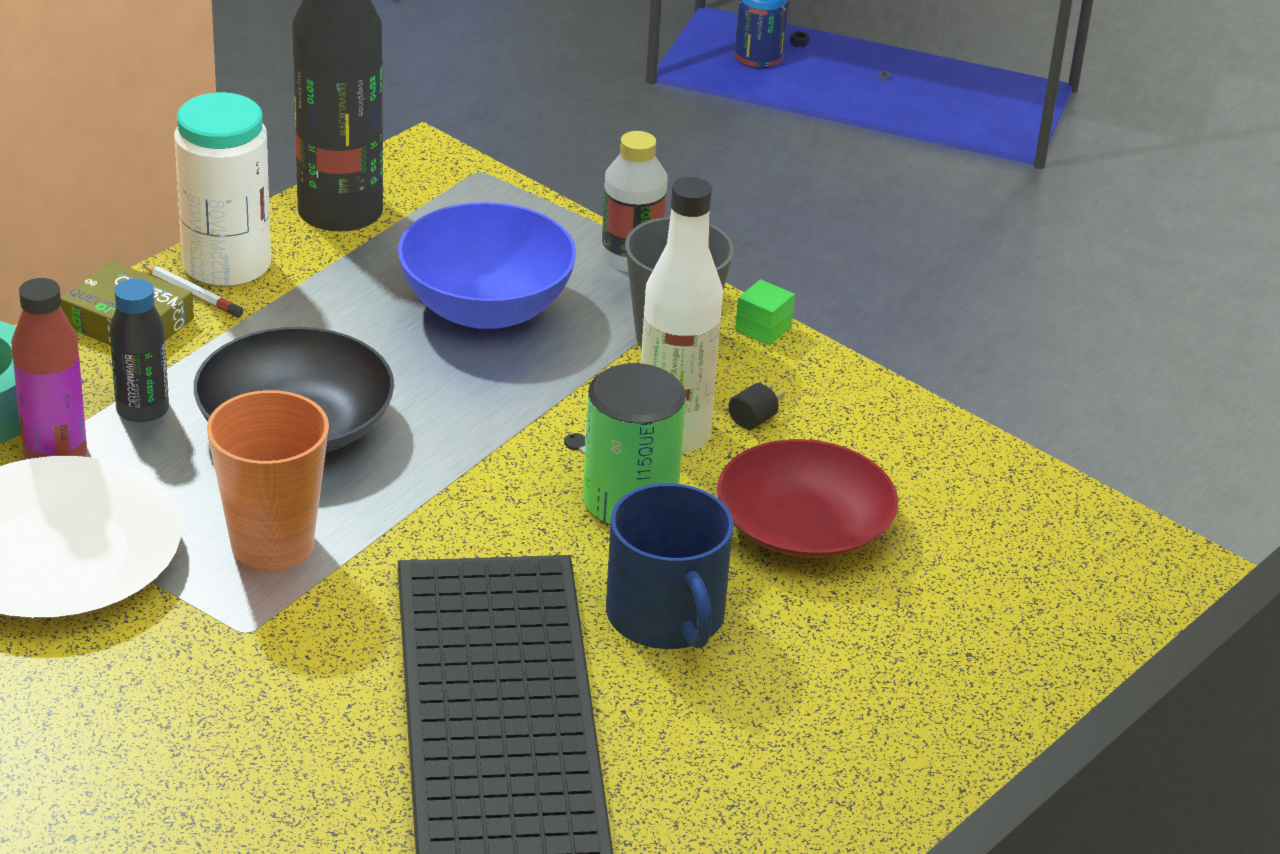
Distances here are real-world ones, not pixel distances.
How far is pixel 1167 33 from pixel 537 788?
2.75 meters

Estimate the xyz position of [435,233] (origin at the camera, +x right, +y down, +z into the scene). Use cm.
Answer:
(-17.5, -16.6, 233.3)

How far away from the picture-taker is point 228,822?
1821 mm

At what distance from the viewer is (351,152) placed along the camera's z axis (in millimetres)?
2352

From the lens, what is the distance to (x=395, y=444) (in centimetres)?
215.8

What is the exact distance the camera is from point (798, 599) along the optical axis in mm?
2034

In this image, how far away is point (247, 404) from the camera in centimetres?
201.7

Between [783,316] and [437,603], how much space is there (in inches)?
18.28

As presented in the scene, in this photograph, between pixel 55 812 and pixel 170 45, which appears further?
pixel 170 45

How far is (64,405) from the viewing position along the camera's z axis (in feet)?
6.82

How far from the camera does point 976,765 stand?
1.90 metres

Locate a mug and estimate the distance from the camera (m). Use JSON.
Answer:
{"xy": [664, 585], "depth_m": 1.946}

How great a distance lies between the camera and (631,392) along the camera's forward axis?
2.05 metres

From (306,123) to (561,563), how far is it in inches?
20.88

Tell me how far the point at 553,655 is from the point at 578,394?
339 millimetres

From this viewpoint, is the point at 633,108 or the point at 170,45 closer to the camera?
the point at 170,45

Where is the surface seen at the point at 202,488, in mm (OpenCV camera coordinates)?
(-338, 48, 2101)
